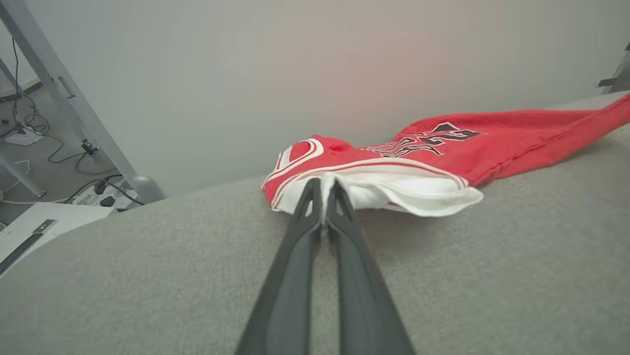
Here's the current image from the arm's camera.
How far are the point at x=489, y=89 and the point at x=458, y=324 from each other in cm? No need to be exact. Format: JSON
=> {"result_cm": 51}
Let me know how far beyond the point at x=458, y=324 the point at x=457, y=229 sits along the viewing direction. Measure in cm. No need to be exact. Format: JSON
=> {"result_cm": 5}
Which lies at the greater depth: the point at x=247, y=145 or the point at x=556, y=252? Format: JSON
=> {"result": "point at x=247, y=145"}
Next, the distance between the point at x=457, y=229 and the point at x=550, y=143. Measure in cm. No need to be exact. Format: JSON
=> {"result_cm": 17}
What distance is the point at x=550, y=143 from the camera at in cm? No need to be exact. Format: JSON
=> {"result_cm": 24}
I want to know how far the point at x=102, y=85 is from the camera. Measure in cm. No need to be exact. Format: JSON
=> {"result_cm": 34}
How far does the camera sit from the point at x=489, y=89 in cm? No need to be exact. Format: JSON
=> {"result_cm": 47}
